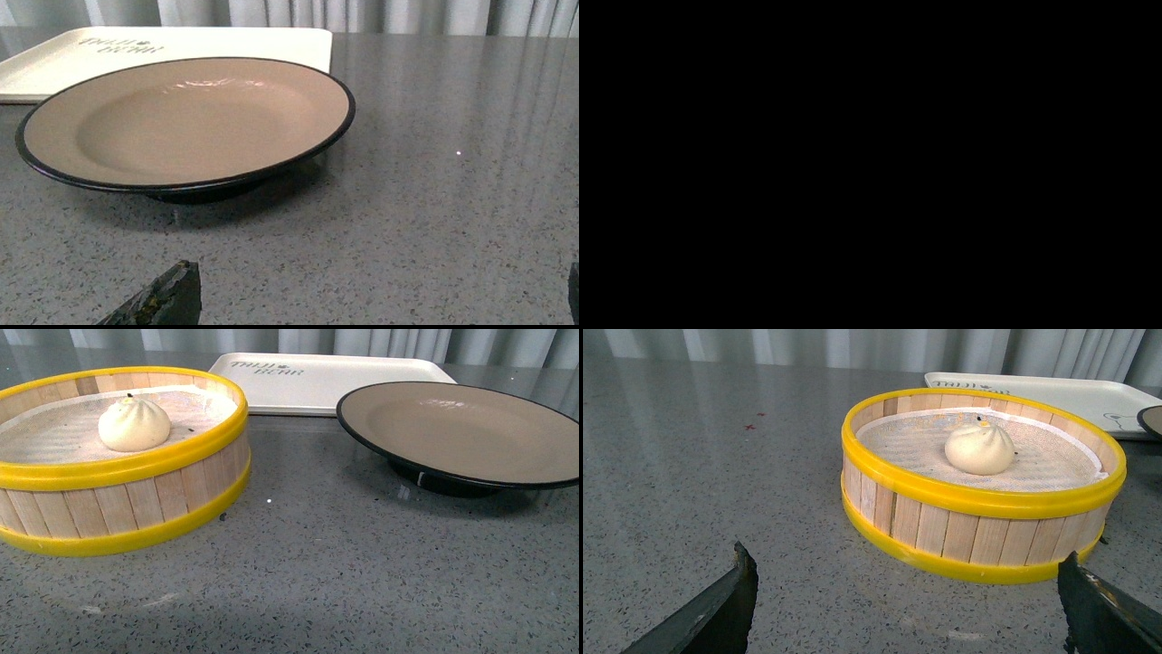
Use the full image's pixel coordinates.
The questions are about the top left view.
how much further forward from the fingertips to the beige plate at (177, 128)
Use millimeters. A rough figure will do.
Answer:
249 mm
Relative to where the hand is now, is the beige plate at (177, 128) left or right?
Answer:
left
